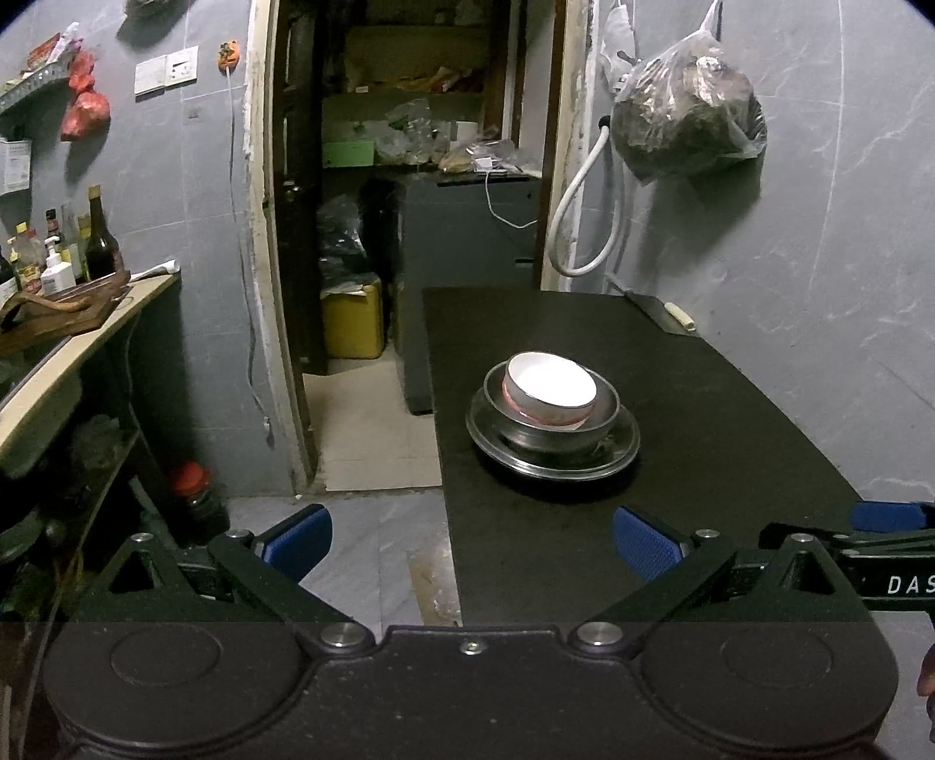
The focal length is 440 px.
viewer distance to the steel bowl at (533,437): 36.2 centimetres.
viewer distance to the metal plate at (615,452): 37.7 centimetres.
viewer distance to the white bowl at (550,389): 37.3 centimetres.
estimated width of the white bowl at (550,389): 8.2 centimetres.
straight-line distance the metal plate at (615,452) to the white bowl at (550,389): 8.4 centimetres.
